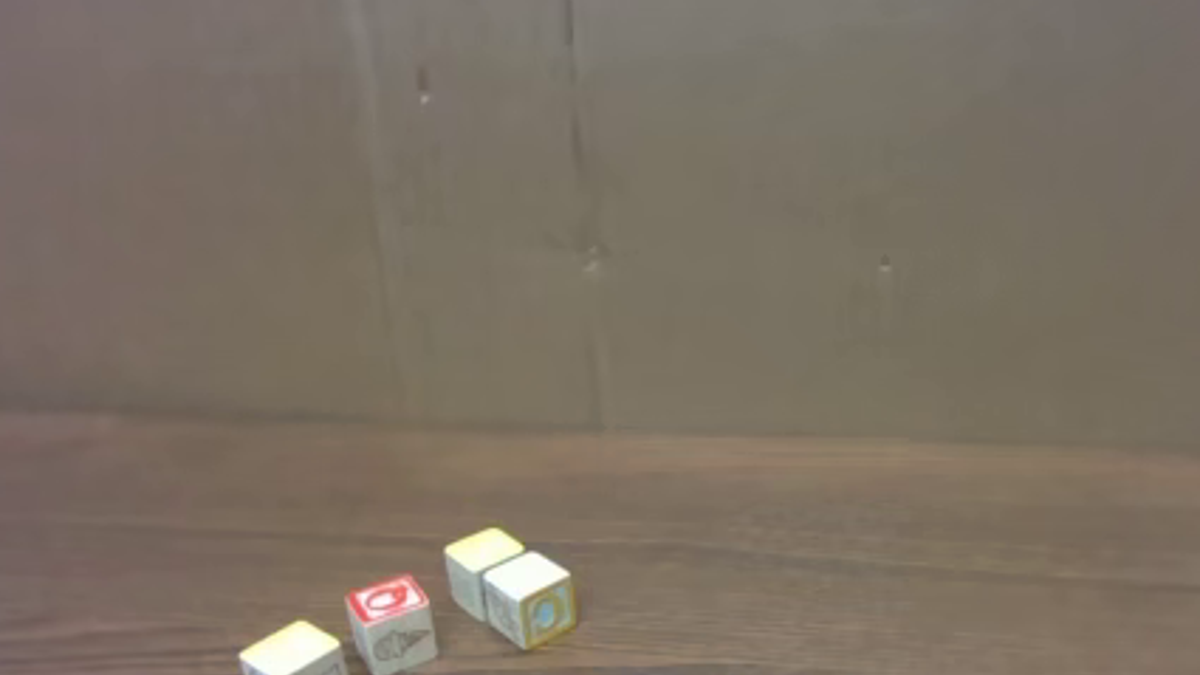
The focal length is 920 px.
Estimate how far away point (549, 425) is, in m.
0.662
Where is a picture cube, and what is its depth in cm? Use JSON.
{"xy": [532, 602], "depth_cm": 41.7}
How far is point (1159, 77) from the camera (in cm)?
51.8
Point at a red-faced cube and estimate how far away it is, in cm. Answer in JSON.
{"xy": [385, 608], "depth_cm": 40.6}
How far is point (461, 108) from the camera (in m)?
0.582
